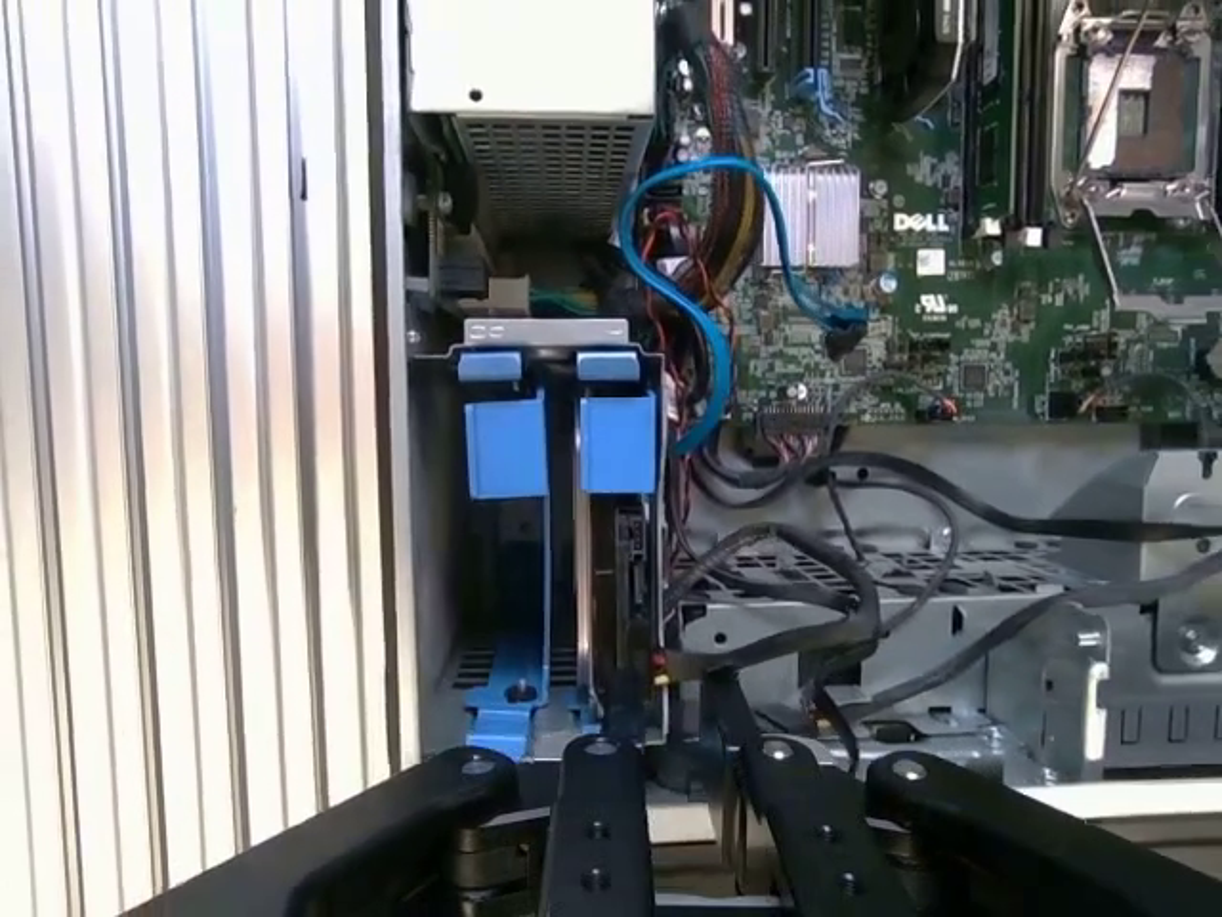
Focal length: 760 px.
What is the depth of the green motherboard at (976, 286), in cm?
33.7
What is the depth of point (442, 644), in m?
0.264
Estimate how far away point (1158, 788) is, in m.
0.215
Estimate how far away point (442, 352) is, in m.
0.216
